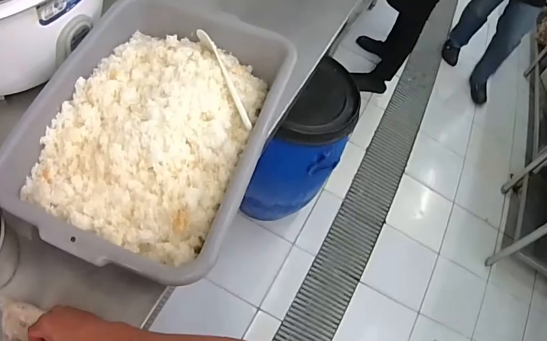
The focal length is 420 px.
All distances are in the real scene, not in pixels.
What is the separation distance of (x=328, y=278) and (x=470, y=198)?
2.999 feet

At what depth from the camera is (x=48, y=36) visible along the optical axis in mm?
651

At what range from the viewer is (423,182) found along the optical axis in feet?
6.469

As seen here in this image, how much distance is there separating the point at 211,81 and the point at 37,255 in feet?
1.502

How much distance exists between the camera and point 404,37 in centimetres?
191.3

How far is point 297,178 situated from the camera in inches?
51.95

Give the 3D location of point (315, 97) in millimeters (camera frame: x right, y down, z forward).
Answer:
(123, -217, 1223)

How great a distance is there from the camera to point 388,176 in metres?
1.951

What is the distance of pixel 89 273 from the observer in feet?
2.179

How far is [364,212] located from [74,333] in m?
1.557

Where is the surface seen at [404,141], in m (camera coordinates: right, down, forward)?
(0.671, -0.146, 2.084)

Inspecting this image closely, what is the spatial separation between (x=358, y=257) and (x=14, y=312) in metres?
1.415

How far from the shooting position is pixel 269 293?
1543mm

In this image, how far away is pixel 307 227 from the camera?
5.603 ft

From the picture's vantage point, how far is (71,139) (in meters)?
0.653

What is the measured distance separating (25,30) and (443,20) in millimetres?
2827

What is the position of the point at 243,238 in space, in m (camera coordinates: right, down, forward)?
(-0.113, 0.258, 1.586)
